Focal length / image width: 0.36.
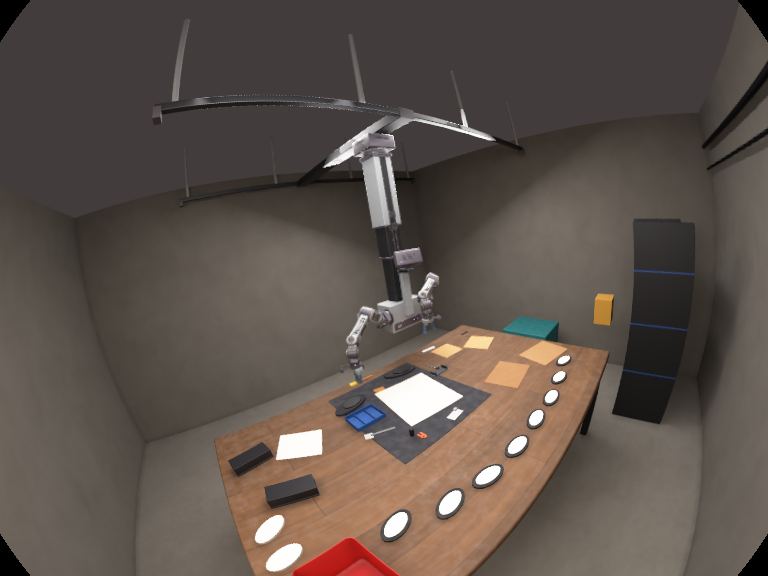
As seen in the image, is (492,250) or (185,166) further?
(492,250)

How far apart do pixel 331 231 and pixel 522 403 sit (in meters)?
2.833

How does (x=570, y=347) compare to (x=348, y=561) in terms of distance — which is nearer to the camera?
(x=348, y=561)

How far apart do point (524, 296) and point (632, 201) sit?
174.7cm

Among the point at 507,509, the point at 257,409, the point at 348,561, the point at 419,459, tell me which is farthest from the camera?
the point at 257,409

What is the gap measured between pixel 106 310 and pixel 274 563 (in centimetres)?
284.1

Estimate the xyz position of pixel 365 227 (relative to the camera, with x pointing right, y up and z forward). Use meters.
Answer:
(-0.248, 0.813, 3.626)

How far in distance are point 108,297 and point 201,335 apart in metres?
1.158

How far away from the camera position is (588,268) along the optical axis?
2.367m

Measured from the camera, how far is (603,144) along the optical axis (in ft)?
6.062

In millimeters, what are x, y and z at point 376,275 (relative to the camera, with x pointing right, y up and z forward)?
(-103, 172, 3787)

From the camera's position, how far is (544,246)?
2.742 metres

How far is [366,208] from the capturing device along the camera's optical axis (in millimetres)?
3614

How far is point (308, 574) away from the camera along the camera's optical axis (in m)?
0.448

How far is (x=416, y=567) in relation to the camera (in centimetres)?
52.7

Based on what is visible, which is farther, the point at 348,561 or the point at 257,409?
the point at 257,409

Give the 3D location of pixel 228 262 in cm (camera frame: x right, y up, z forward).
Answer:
(-166.1, 27.2, 260.8)

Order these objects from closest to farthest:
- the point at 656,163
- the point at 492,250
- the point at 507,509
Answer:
the point at 507,509, the point at 656,163, the point at 492,250

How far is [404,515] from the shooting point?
738 millimetres

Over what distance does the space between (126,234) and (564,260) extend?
466.3 cm

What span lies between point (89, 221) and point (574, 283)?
523.4cm

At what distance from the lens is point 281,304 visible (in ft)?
9.869

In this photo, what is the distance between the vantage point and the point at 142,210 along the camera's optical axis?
6.433ft
